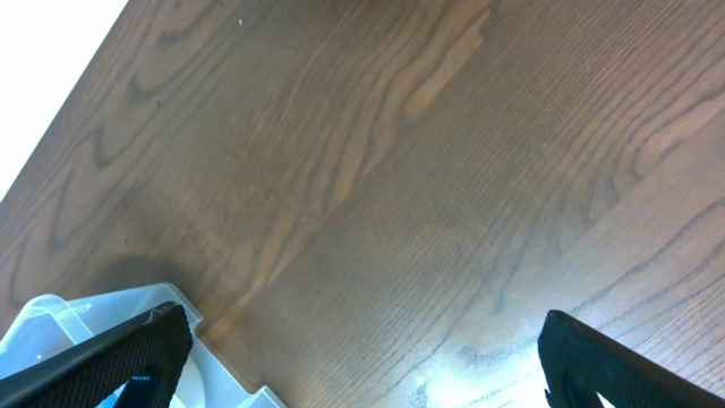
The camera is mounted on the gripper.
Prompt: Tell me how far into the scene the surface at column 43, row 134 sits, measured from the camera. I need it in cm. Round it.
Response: About 47 cm.

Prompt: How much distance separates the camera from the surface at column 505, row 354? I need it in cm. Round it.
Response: About 34 cm.

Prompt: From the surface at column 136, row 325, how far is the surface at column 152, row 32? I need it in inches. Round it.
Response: About 18 in.

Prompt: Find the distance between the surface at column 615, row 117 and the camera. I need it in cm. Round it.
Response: About 31 cm.

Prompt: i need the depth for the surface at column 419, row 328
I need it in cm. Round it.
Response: About 36 cm.

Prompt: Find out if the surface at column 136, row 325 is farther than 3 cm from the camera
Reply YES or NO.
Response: YES.

